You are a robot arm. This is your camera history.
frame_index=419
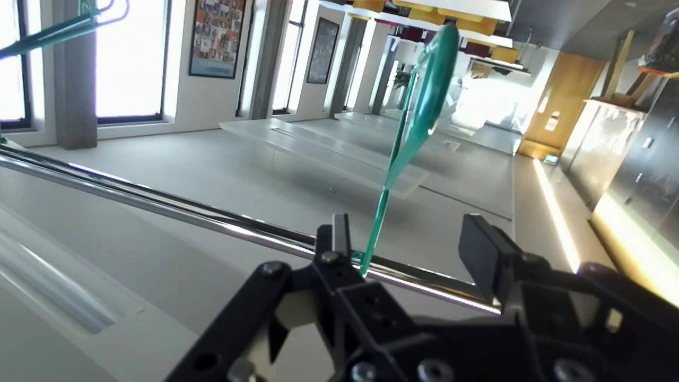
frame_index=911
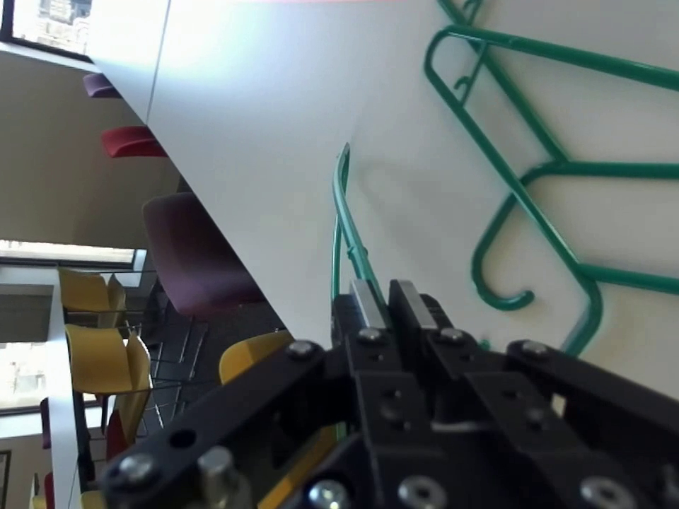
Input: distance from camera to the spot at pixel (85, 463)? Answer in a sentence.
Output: The depth is 1.88 metres.
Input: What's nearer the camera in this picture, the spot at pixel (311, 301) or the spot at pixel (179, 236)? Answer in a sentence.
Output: The closer one is the spot at pixel (311, 301).
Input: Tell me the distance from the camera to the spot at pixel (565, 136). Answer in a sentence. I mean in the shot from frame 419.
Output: Its depth is about 7.68 metres.
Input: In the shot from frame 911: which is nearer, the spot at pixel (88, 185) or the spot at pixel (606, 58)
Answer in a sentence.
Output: The spot at pixel (606, 58) is closer to the camera.
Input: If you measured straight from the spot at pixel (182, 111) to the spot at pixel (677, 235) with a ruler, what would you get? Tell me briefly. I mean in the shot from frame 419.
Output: Roughly 5.39 metres in a straight line.
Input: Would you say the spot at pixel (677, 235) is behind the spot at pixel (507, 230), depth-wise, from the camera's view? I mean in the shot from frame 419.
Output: no
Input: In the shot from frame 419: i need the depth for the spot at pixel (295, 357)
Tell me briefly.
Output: Roughly 1.83 metres from the viewpoint.
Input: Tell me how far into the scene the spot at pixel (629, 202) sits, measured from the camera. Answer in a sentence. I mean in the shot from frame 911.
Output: It's about 0.31 metres away.
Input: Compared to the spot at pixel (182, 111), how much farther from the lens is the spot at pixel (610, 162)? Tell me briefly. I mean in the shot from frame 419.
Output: About 1.37 metres.
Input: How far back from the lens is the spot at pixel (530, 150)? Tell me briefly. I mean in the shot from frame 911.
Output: Roughly 0.37 metres.
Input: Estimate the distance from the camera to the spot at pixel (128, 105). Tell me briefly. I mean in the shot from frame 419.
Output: Looks like 4.40 metres.
